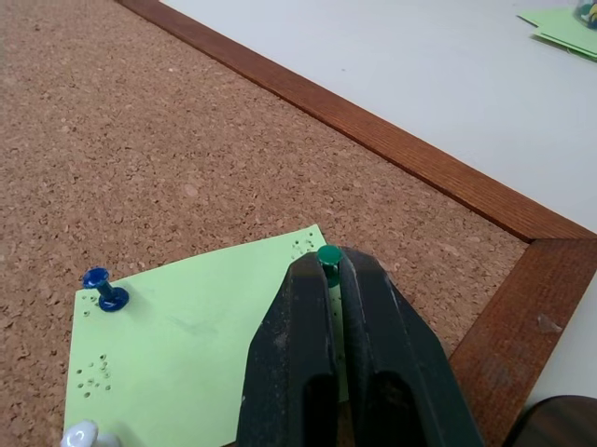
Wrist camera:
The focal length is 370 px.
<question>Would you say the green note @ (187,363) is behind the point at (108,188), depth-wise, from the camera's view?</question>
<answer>No</answer>
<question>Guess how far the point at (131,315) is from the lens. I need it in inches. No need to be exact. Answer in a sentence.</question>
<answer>The distance from the camera to the point at (131,315) is 4 inches.</answer>
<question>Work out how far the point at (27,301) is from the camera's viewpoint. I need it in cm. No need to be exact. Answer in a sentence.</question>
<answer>The distance between the lens and the point at (27,301) is 10 centimetres.</answer>
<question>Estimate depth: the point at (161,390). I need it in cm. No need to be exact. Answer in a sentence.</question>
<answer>From the lens, the point at (161,390) is about 9 centimetres away.</answer>
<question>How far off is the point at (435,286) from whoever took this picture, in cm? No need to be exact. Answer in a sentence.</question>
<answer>The point at (435,286) appears at a camera distance of 10 centimetres.</answer>
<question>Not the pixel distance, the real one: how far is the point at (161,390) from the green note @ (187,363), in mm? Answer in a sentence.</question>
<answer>A string stretched from the point at (161,390) to the green note @ (187,363) would measure 8 millimetres.</answer>
